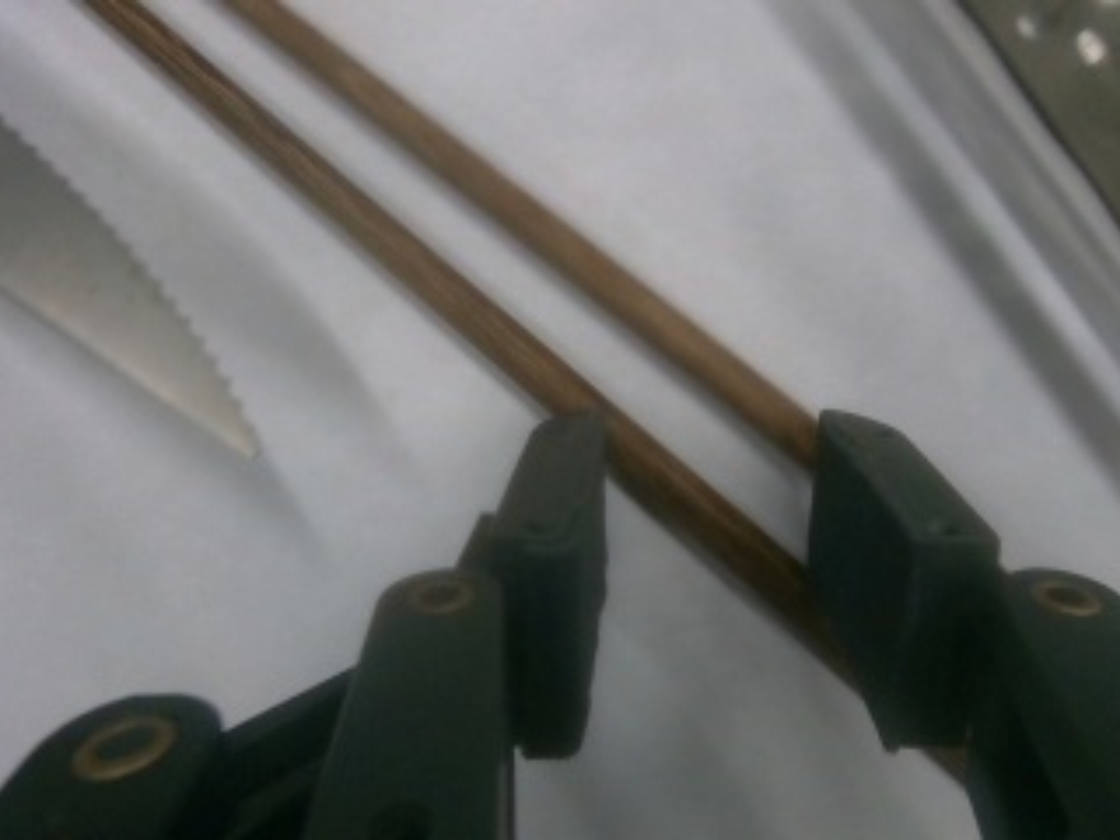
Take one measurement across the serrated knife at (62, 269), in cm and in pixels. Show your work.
Real span: about 1.3 cm
Edges: (30, 308), (103, 223)
Span in the image = sqrt((103 - 30)^2 + (308 - 223)^2) = 112 px
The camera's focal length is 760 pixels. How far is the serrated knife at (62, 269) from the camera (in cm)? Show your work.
Depth = focal length * real span / span in the image = 760 * 1.3 / 112 = 8.8 cm
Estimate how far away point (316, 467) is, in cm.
11.0
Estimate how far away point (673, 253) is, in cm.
11.8
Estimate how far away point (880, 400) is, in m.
0.118
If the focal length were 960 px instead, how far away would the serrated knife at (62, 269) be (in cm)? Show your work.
Depth = focal length * real span / span in the image = 960 * 1.3 / 112 = 11.1 cm
